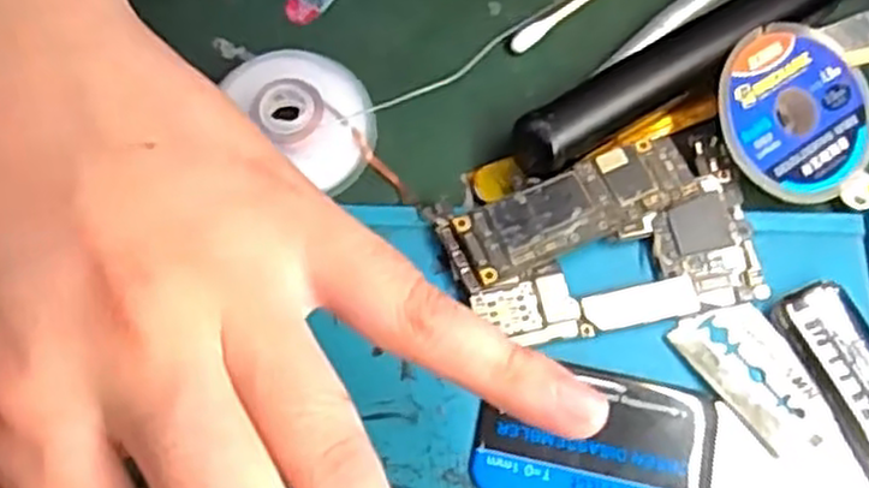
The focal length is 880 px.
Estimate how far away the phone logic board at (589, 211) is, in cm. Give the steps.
Edges: (449, 273), (742, 204)
Physical size ≈ 7.5 cm
Size in pixels = √((742 − 449)² + (273 − 204)²) = 301 px
Distance = focal length × physical size ÷ size in pixels = 880 × 7.5 ÷ 301 = 21.9 cm
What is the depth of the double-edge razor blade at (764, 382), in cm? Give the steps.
Edges: (703, 314), (823, 449)
Physical size ≈ 4.4 cm
Size in pixels = √((823 − 703)² + (449 − 314)²) = 181 px
Distance = focal length × physical size ÷ size in pixels = 880 × 4.4 ÷ 181 = 21.4 cm
